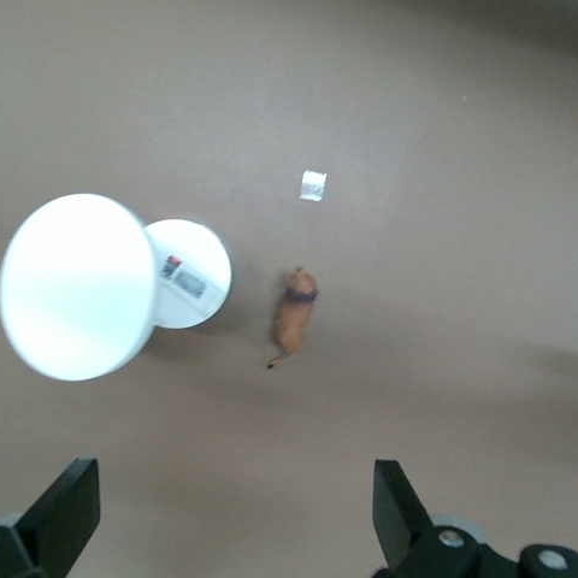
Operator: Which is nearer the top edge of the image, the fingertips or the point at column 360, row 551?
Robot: the fingertips
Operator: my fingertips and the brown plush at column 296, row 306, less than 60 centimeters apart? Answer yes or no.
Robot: yes
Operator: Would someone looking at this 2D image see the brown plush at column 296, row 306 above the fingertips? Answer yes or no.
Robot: yes
